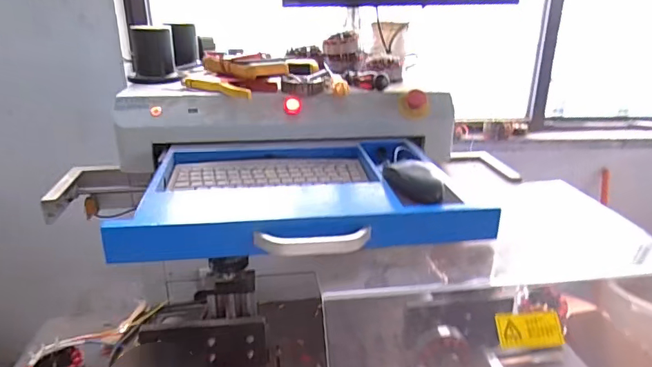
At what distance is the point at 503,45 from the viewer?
68.59 inches

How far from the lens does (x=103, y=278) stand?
163.1 centimetres

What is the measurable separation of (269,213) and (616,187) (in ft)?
5.080

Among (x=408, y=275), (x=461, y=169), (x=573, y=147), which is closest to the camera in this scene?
(x=461, y=169)

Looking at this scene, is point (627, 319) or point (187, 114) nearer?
point (187, 114)

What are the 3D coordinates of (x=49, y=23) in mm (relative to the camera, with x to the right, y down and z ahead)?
(-826, -478, 1430)

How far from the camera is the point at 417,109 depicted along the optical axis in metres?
0.848

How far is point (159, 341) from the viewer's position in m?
0.729

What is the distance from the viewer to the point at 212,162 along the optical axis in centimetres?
76.7

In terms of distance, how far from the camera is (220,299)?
2.571ft

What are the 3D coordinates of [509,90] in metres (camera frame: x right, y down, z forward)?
(0.681, -0.348, 1.766)

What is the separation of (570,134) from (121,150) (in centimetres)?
154.0

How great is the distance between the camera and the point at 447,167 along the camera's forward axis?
90.7cm

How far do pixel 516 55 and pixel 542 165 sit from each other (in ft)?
1.334

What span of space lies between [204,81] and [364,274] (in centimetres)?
51.3

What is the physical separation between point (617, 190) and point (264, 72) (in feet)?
4.692

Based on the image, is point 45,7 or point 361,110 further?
point 45,7

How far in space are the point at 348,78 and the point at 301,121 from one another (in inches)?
5.93

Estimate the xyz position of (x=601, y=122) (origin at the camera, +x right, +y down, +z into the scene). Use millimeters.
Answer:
(976, -216, 1679)

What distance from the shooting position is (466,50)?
6.052 ft

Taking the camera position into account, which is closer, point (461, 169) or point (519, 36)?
point (461, 169)

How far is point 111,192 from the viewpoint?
0.860 metres

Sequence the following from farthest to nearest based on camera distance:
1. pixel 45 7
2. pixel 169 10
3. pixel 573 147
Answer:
1. pixel 573 147
2. pixel 169 10
3. pixel 45 7
